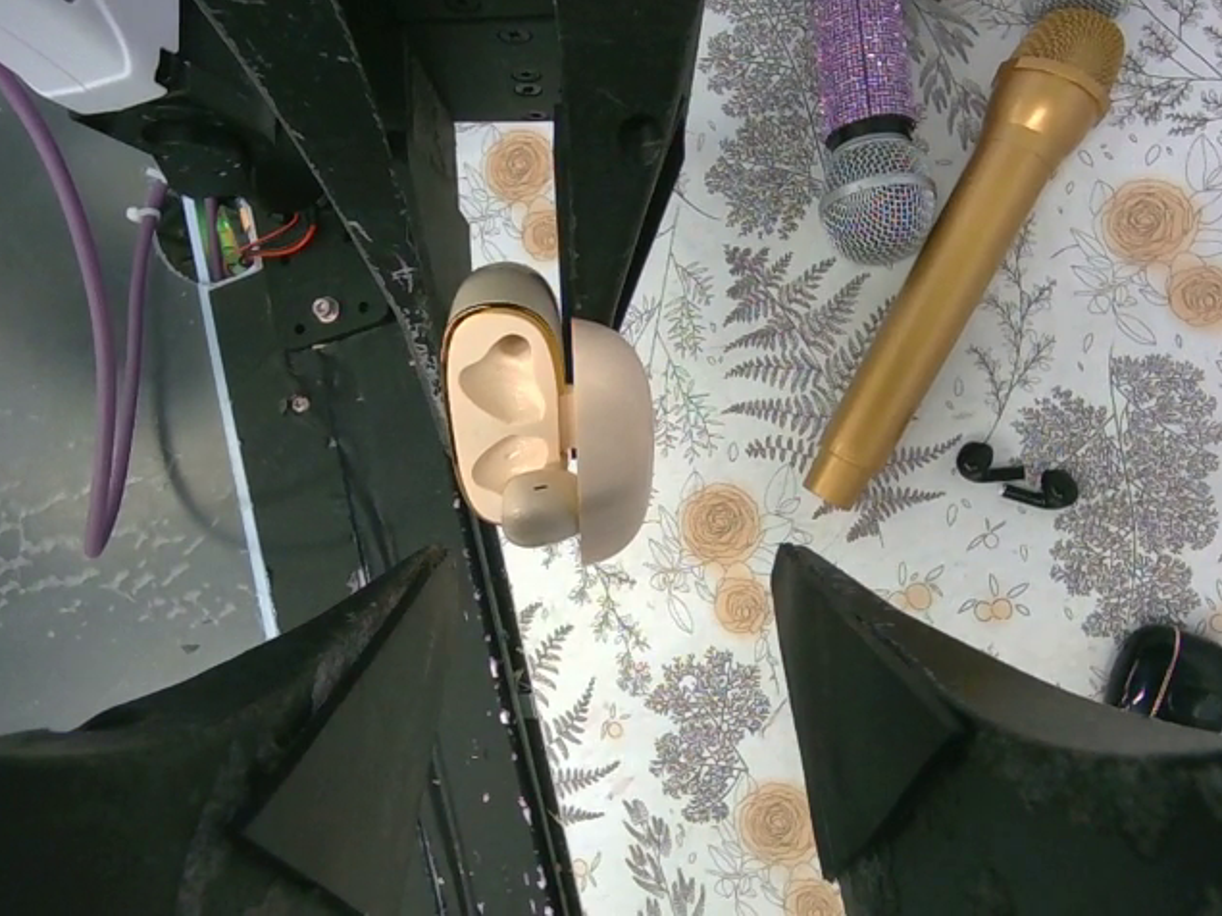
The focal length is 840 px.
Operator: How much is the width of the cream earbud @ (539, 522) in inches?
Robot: 0.6 inches
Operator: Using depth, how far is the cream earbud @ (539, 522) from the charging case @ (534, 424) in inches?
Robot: 0.8 inches
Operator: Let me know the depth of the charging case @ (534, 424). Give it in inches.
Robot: 6.4 inches
